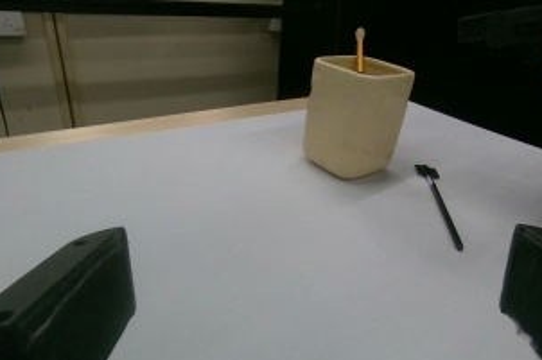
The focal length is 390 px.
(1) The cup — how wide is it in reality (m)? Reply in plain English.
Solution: roughly 0.096 m
